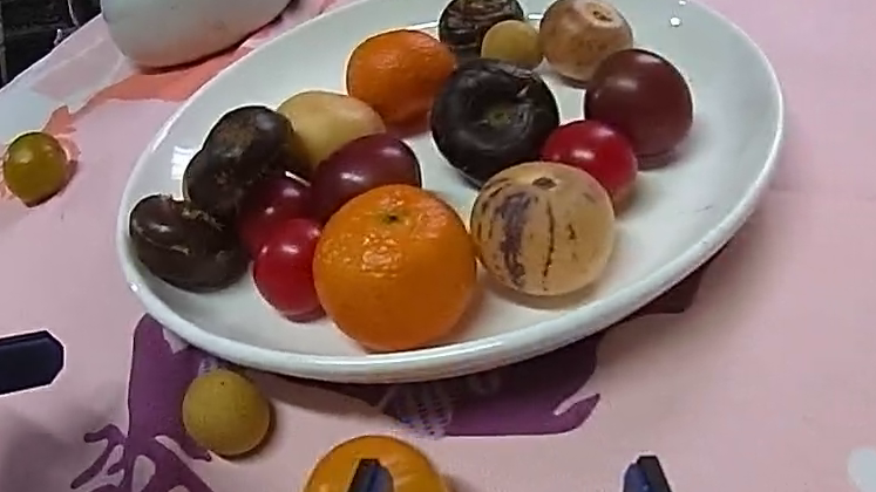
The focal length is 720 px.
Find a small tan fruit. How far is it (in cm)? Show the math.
Location: (543, 226)
Endpoints: (469, 220), (613, 239)
Size in the image = sqrt((613 - 469)^2 + (239 - 220)^2) = 145 px
True size: about 4.1 cm
Distance = focal length * true size / size in the image = 720 * 4.1 / 145 = 20.4 cm
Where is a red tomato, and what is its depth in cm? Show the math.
Location: (595, 147)
Endpoints: (556, 129), (635, 179)
Size in the image = sqrt((635 - 556)^2 + (179 - 129)^2) = 93 px
True size: about 3.1 cm
Distance = focal length * true size / size in the image = 720 * 3.1 / 93 = 24.0 cm
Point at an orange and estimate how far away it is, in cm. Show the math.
Location: (393, 264)
Endpoints: (315, 289), (473, 247)
Size in the image = sqrt((473 - 315)^2 + (289 - 247)^2) = 163 px
True size: about 4.6 cm
Distance = focal length * true size / size in the image = 720 * 4.6 / 163 = 20.3 cm
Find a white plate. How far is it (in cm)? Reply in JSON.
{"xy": [726, 142], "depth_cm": 24.8}
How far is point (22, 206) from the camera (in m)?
0.332
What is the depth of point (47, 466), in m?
0.210
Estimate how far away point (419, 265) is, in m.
0.190
